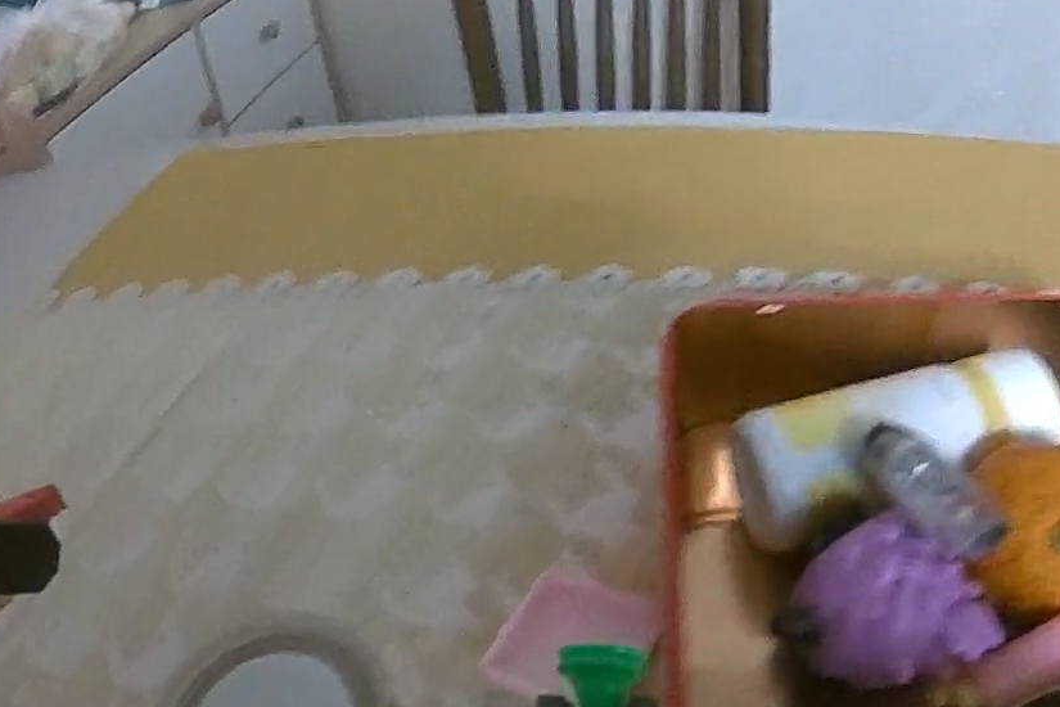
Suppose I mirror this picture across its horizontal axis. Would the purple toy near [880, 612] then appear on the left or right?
right

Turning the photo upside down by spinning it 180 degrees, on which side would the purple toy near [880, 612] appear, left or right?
left

